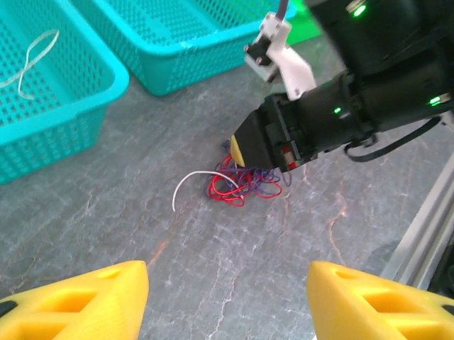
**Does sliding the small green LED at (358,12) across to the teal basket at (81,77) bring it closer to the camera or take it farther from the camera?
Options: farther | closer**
farther

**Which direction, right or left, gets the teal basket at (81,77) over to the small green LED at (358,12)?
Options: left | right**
right

